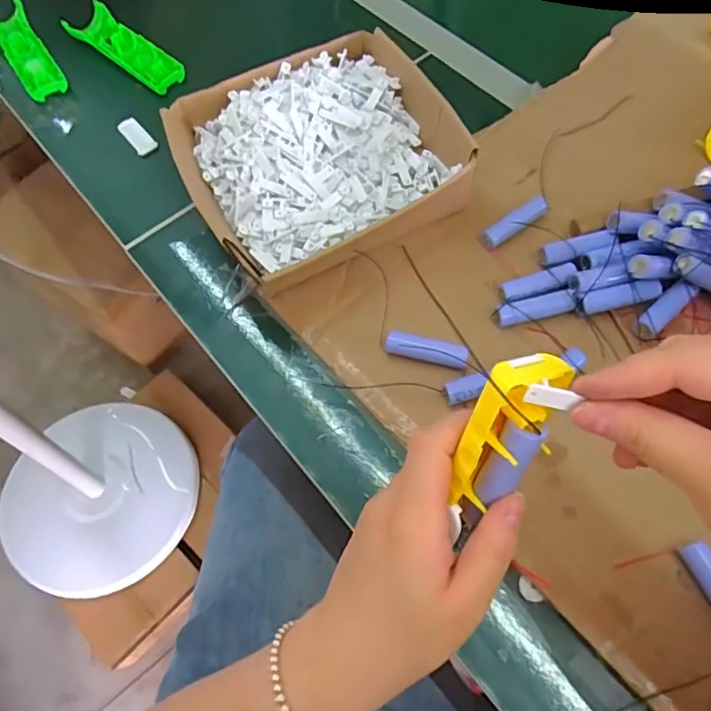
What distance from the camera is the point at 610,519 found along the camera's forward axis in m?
0.385

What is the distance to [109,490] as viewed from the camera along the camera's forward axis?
1051 mm

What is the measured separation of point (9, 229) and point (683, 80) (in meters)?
1.140

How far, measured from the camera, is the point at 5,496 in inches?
42.15

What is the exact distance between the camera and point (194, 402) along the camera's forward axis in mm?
1127

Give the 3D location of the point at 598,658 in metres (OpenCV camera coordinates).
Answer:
(0.157, 0.196, 0.357)

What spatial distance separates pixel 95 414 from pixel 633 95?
1.073 metres

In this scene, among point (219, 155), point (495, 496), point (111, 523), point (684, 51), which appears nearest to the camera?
point (495, 496)

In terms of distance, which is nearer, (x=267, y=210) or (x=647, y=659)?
(x=647, y=659)

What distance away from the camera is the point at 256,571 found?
0.503m

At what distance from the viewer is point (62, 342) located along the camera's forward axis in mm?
1305

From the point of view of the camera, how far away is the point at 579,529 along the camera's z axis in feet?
1.266

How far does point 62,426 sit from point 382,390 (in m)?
0.916

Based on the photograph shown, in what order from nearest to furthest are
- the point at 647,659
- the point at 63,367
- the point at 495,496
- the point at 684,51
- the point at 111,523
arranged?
1. the point at 495,496
2. the point at 647,659
3. the point at 684,51
4. the point at 111,523
5. the point at 63,367

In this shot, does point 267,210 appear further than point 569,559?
Yes

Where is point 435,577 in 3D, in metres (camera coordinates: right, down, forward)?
(0.036, 0.099, 0.245)

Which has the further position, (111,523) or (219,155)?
(111,523)

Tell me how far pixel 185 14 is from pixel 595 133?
0.575 meters

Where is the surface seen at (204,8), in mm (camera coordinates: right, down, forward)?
(-208, -478, 758)

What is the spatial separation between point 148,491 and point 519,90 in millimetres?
910

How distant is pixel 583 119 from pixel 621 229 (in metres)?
0.164

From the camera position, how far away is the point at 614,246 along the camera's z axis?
0.451 metres

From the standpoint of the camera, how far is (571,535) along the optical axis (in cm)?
38.5
